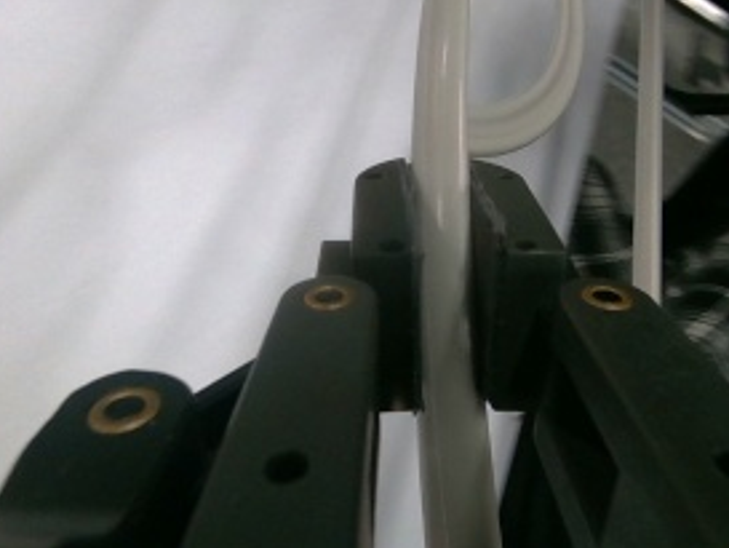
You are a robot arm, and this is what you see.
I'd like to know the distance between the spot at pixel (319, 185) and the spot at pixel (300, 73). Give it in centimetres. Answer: 6.2 centimetres
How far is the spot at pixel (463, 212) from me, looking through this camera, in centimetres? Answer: 10.3 centimetres
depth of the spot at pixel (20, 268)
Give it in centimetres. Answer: 22.7 centimetres
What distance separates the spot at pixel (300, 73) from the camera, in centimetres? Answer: 29.4 centimetres
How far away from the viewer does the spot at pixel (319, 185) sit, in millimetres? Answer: 279 millimetres
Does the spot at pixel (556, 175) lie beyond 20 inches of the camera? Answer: No
